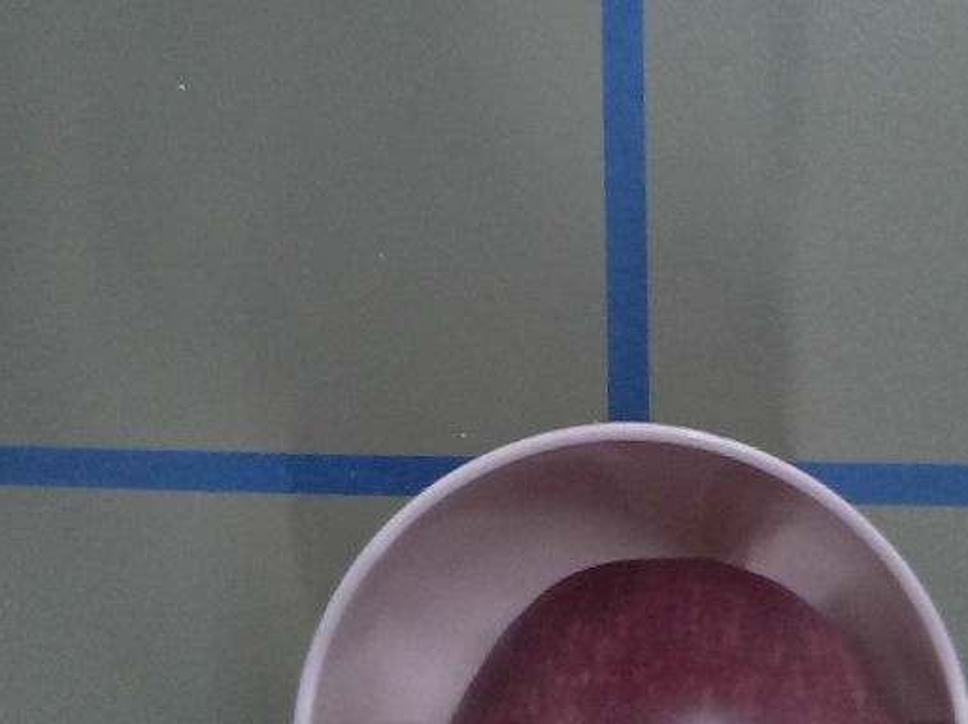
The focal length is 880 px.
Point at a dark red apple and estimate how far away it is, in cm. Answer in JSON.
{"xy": [665, 640], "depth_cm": 16.0}
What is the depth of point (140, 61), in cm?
22.1
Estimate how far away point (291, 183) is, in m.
0.218
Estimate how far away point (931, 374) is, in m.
0.207
